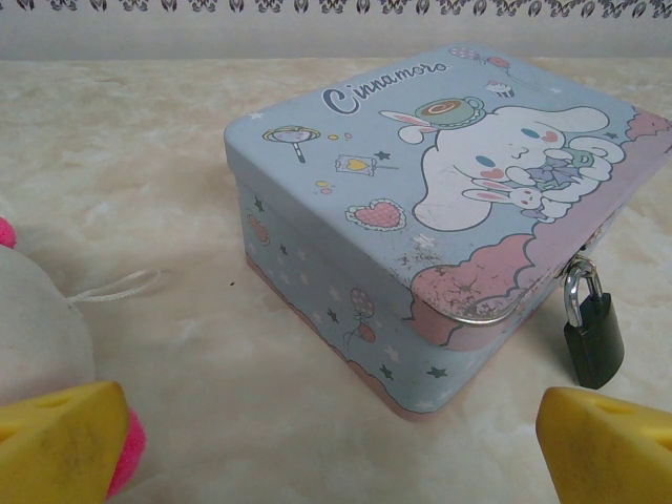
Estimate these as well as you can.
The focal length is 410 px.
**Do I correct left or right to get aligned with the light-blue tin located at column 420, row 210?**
right

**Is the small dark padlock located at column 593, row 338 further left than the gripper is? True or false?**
false

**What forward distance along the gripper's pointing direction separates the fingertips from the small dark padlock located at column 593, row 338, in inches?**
2.6 inches

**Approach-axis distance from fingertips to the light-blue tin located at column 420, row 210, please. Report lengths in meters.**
0.063 meters

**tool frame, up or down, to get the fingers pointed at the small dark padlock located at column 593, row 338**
down

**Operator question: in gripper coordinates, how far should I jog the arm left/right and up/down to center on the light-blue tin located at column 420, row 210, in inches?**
right by 1.2 inches and up by 1.0 inches

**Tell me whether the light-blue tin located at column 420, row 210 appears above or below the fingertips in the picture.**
above

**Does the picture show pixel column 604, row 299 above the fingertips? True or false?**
true

